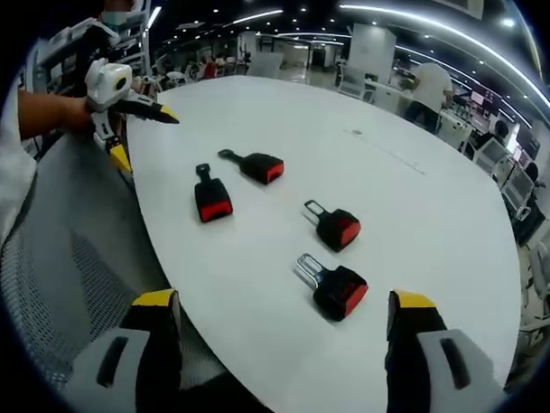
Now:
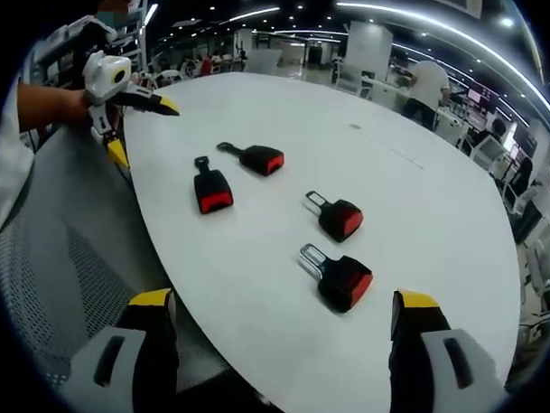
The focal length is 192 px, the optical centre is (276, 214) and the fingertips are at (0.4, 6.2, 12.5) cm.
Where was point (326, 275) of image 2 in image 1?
[322, 284]
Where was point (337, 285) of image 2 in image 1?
[332, 295]
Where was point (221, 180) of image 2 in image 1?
[221, 189]
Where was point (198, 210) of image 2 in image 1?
[198, 218]
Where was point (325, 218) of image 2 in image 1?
[323, 227]
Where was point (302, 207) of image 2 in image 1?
[301, 216]
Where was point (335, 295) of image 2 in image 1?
[329, 305]
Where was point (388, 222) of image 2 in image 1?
[386, 230]
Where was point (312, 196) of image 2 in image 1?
[311, 205]
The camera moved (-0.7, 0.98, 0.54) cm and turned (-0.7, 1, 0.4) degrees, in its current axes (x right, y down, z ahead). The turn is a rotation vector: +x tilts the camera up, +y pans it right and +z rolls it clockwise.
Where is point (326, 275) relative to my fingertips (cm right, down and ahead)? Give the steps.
Same point in image 1: (322, 284)
Lens distortion: small
With the camera's turn undone = (322, 284) rotated by (0.7, -1, -0.4) degrees = (319, 281)
Disparity in x = 319 - 326 = -7 px, too small to triangulate
Estimated depth ≈ 20.6 cm
Right of the camera ≈ 5.7 cm
Down from the camera ≈ 7.0 cm
From the fingertips = (right, down, depth) - fingertips = (5.7, 7.0, 20.6) - (0.4, 6.2, 12.5) = (5.3, 0.8, 8.1) cm
Would the fingertips close on that exact spot? no
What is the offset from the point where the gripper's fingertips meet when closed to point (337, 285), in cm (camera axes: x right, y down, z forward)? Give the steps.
Same point in image 1: (332, 295)
Lens distortion: small
With the camera's turn undone = (332, 295) rotated by (0.7, -1, -0.4) degrees = (329, 291)
Disparity in x = 329 - 337 = -8 px, too small to triangulate
Estimated depth ≈ 19.2 cm
Right of the camera ≈ 6.7 cm
Down from the camera ≈ 7.8 cm
From the fingertips = (right, down, depth) - fingertips = (6.7, 7.8, 19.2) - (0.4, 6.2, 12.5) = (6.3, 1.6, 6.7) cm
Would the fingertips close on that exact spot? no
